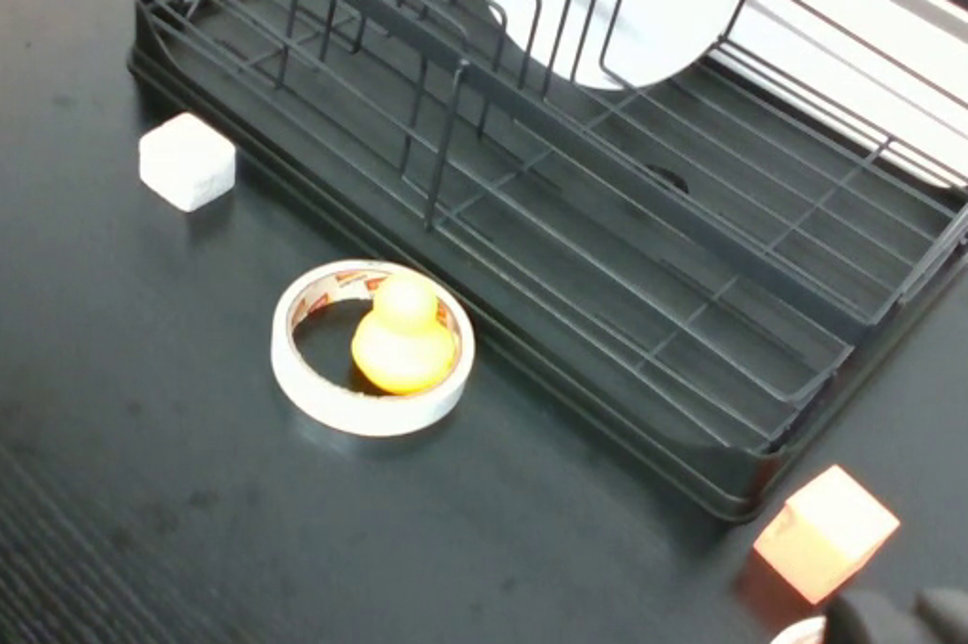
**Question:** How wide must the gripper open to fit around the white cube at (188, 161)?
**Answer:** 4.7 centimeters

